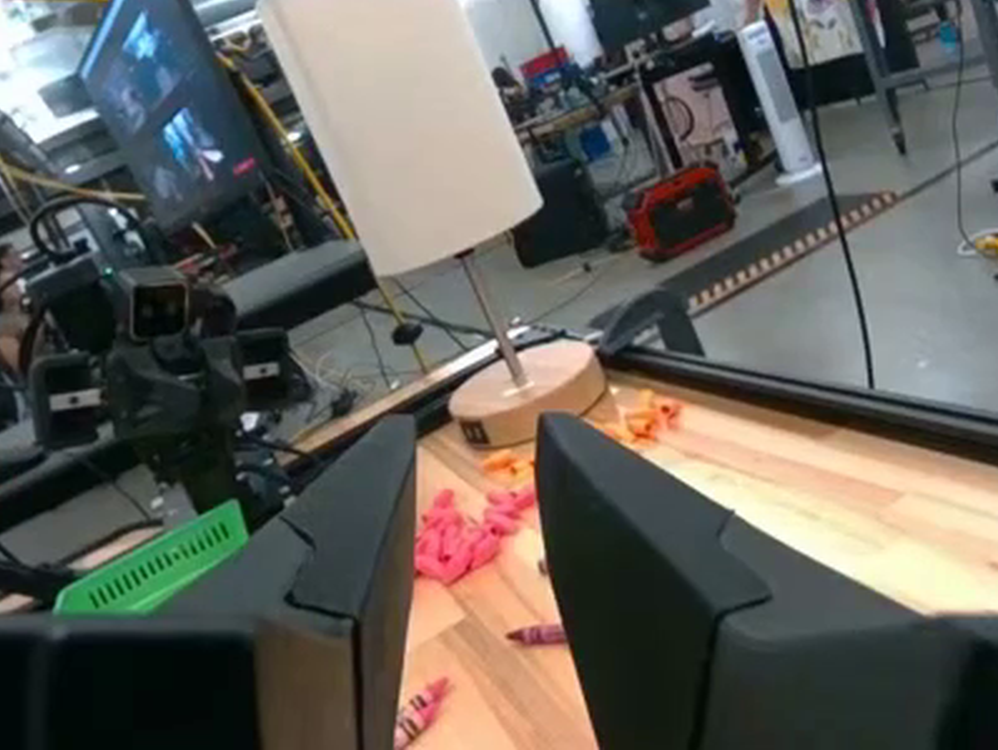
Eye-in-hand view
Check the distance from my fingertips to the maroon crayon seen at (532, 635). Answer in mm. 361 mm.
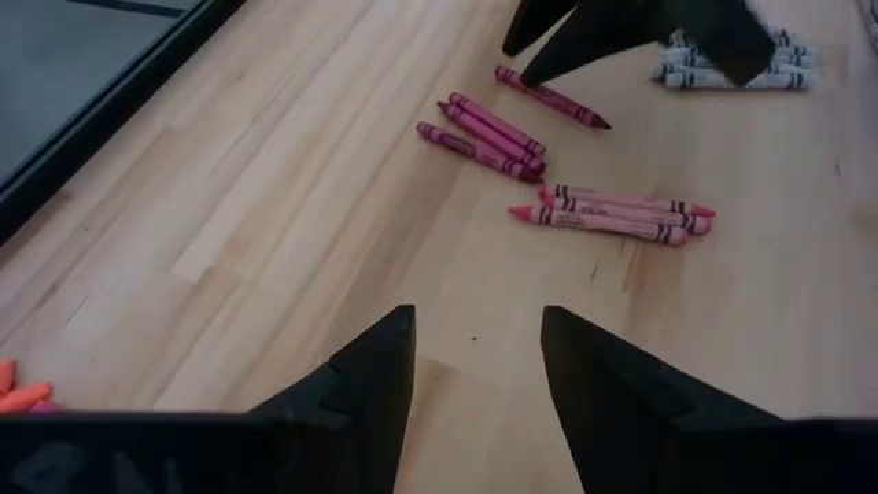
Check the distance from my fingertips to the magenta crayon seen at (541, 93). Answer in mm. 229 mm.
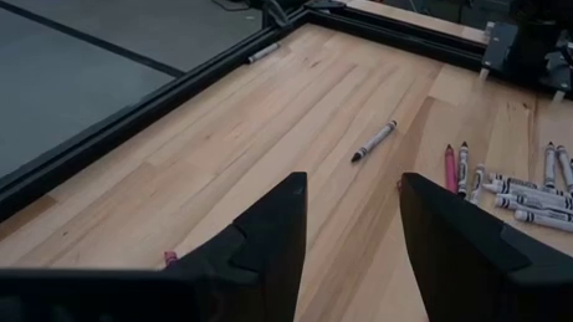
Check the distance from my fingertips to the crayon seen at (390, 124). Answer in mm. 375 mm.
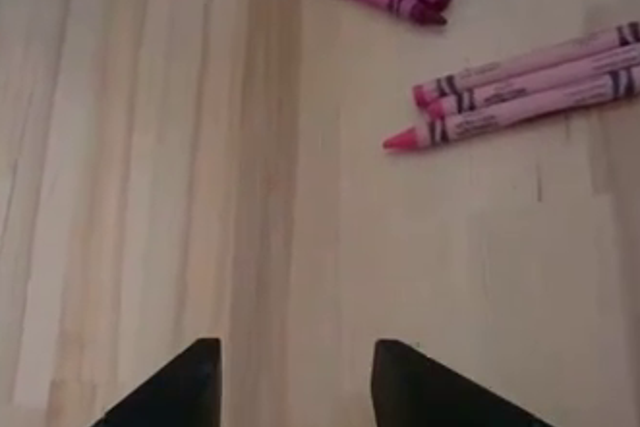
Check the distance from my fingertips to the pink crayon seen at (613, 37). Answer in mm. 180 mm.
